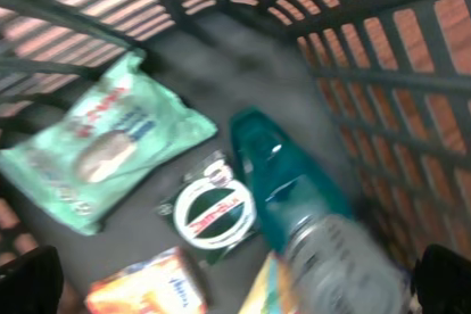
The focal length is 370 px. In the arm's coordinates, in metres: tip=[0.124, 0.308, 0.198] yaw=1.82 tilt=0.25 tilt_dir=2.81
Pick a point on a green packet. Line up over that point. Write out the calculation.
Green packet: pixel (127, 126)
Spot straight below the gripper: (201, 125)
Error right in the picture ≈ -0.048 m
Error up in the picture ≈ 0.003 m
Picture right, in the arm's axes = (cos(yaw), sin(yaw)) = (cos(1.82), sin(1.82)) = (-0.247, 0.969)
Picture up, in the arm's axes = (-sin(yaw), cos(yaw)) = (-0.969, -0.247)
Move = error right × picture right + error up × picture up = -0.048 × (-0.247, 0.969) + 0.003 × (-0.969, -0.247) = (0.009, -0.047) m
Goal = tip + move = (0.124, 0.308) + (0.009, -0.047) = (0.133, 0.261) m
Length of the move = √(0.009² + (-0.047)²) = 0.048 m
Lined up already (within 0.02 m)? 0.048 ≥ 0.02, so no
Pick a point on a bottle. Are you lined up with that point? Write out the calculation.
Bottle: pixel (350, 289)
Spot straight below the gripper: (201, 125)
Error right in the picture ≈ 0.037 m
Error up in the picture ≈ -0.016 m
Picture right, in the arm's axes = (cos(yaw), sin(yaw)) = (cos(1.82), sin(1.82)) = (-0.247, 0.969)
Picture up, in the arm's axes = (-sin(yaw), cos(yaw)) = (-0.969, -0.247)
Move = error right × picture right + error up × picture up = 0.037 × (-0.247, 0.969) + (-0.016) × (-0.969, -0.247) = (0.006, 0.040) m
Goal = tip + move = (0.124, 0.308) + (0.006, 0.040) = (0.130, 0.348) m
Length of the move = √(0.006² + 0.040²) = 0.040 m
Lined up (within 0.02 m)? 0.040 ≥ 0.02, so no
